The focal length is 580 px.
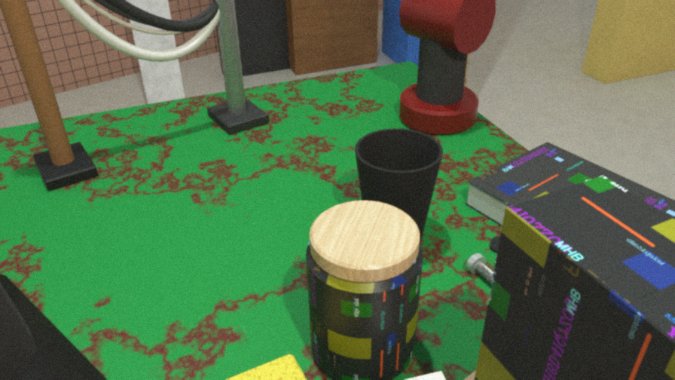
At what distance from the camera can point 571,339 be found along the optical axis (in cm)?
27.2

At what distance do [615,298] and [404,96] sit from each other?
591 millimetres

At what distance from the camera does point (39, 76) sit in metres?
0.64

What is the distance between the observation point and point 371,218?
0.43 metres

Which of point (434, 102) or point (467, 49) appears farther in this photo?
point (434, 102)

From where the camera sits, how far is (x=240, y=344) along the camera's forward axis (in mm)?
488

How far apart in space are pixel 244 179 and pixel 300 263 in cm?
16.9

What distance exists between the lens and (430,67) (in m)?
0.76

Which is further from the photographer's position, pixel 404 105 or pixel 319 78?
pixel 319 78

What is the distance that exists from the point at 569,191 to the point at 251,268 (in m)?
0.34

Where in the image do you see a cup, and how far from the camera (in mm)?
[402, 157], 597 mm

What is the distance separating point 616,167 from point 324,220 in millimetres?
2013

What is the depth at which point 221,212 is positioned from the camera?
2.110ft

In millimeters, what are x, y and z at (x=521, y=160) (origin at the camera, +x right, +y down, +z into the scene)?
(210, -33, 665)

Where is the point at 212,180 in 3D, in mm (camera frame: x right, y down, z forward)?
(-150, -11, 698)

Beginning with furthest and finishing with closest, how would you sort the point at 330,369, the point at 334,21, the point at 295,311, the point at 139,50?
the point at 334,21
the point at 139,50
the point at 295,311
the point at 330,369

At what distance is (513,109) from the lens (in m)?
2.55

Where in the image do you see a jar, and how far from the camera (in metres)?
(363,290), 0.391 metres

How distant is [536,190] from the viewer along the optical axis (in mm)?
616
